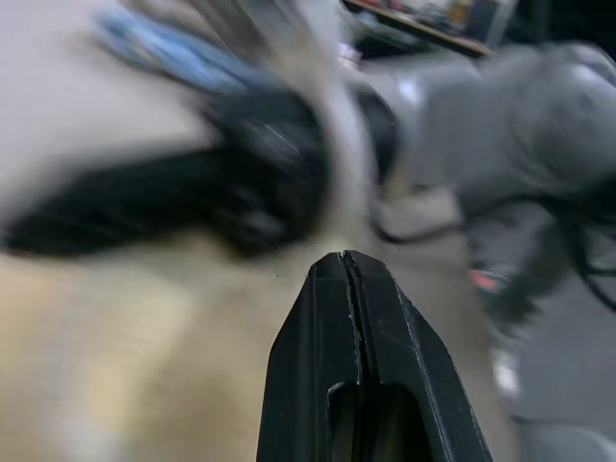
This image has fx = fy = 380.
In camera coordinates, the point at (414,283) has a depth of 19 centimetres.
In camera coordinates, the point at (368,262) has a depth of 9 centimetres.
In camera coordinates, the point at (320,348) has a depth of 6 centimetres.
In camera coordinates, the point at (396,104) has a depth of 17 centimetres.
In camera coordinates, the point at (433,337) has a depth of 7 centimetres.
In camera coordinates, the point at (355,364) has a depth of 6 centimetres.
